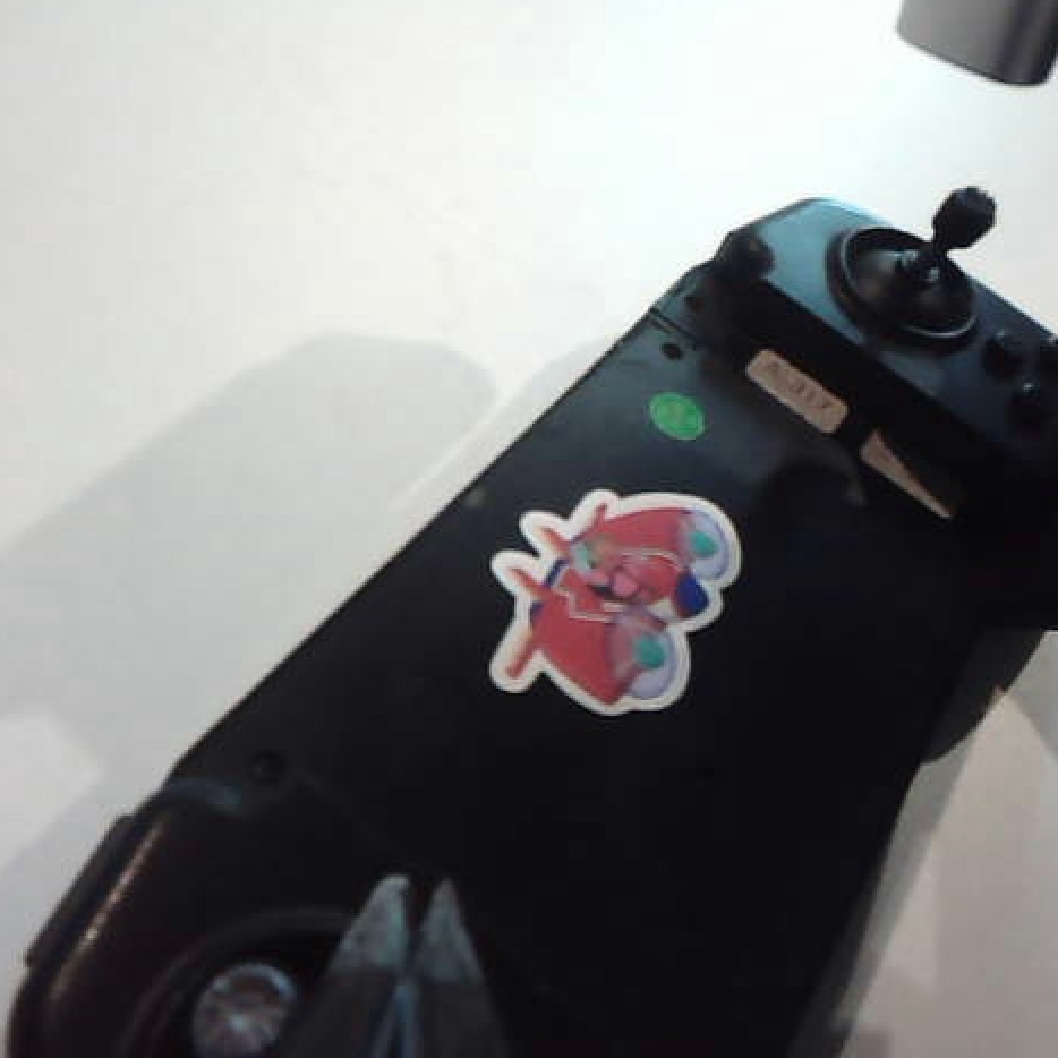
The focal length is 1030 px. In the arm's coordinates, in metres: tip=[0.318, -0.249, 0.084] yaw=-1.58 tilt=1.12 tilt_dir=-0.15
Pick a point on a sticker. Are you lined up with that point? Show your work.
Sticker: at (615, 596)
Spot straight below the gripper: (330, 1016)
Offset right in the image ≈ 0.031 m
Offset up in the image ≈ 0.053 m
Image right, in the arm's axes = (cos(yaw), sin(yaw)) = (cos(-1.58), sin(-1.58)) = (-0.009, -1.000)
Image up, in the arm's axes = (-sin(yaw), cos(yaw)) = (1.000, -0.009)
Move = offset right · image right + offset up · image up = 0.031 · (-0.009, -1.000) + 0.053 · (1.000, -0.009) = (0.053, -0.031) m
Goal = tip + move = (0.318, -0.249) + (0.053, -0.031) = (0.371, -0.280) m
Length of the move = √(0.053² + (-0.031)²) = 0.061 m
Lined up (within 0.02 m)? 0.061 ≥ 0.02, so no
